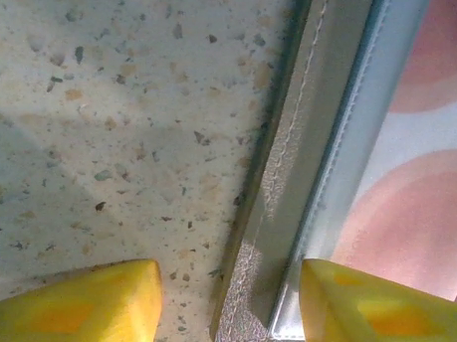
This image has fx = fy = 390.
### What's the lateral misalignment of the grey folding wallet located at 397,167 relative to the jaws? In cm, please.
Right by 3.9 centimeters

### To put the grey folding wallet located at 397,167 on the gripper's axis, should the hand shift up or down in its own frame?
Up

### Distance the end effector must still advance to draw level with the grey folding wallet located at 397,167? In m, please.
0.010 meters

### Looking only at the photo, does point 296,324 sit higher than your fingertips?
No

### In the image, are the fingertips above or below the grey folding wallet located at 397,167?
Below

